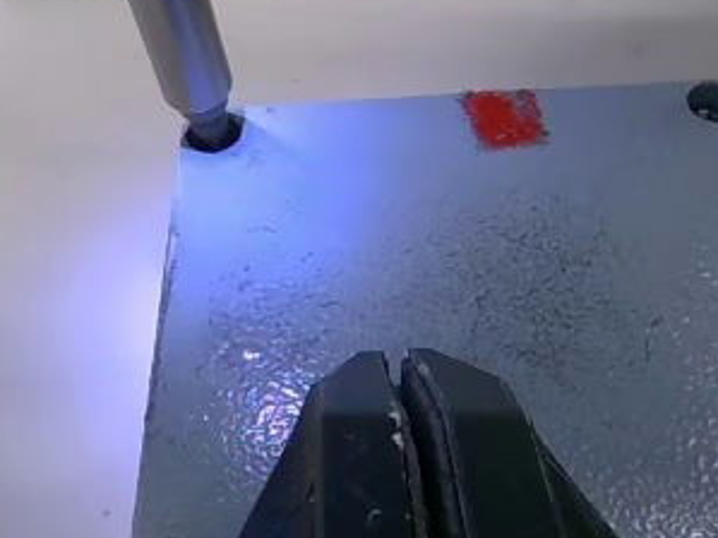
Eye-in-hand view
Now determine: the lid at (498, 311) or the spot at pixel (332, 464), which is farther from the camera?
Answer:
My answer is the lid at (498, 311).
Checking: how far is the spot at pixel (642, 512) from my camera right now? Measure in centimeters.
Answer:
Looks like 9.7 centimeters.
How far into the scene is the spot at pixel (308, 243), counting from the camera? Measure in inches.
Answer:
Roughly 4.7 inches.
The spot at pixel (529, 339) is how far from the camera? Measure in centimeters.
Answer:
That's 11.0 centimeters.
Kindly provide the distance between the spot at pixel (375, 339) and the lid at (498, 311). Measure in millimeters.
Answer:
I'd say 15 millimeters.
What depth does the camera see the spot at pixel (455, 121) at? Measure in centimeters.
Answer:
It's roughly 13.2 centimeters from the lens.
